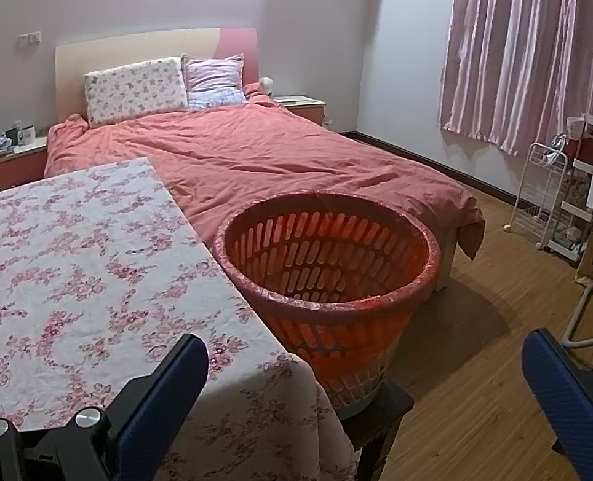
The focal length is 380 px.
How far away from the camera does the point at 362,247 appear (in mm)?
548

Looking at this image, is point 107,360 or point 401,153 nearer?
point 107,360

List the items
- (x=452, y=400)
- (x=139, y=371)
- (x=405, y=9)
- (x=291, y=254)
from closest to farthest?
(x=139, y=371) < (x=291, y=254) < (x=452, y=400) < (x=405, y=9)

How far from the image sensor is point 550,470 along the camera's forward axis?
70.7 cm

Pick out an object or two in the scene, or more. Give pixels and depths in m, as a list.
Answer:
- bed (258, 159): 1.452 m
- dark stool (386, 410): 0.495 m
- orange basket (330, 258): 0.573 m

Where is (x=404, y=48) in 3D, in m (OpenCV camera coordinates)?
(0.803, -1.530, 2.655)

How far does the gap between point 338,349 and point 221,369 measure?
0.445ft

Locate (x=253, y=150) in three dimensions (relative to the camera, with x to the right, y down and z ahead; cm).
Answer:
(-18.5, -37.0, 155.9)

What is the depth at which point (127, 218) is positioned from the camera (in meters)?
0.45

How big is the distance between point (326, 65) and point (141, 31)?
5.047ft

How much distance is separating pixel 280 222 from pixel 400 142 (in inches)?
106.85

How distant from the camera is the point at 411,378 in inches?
41.88

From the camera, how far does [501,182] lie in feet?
7.53

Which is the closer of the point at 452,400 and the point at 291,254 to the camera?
the point at 291,254

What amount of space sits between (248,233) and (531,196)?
219.0cm

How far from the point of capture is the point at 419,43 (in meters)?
2.53

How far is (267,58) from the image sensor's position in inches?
103.06

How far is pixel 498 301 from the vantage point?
137.3 cm
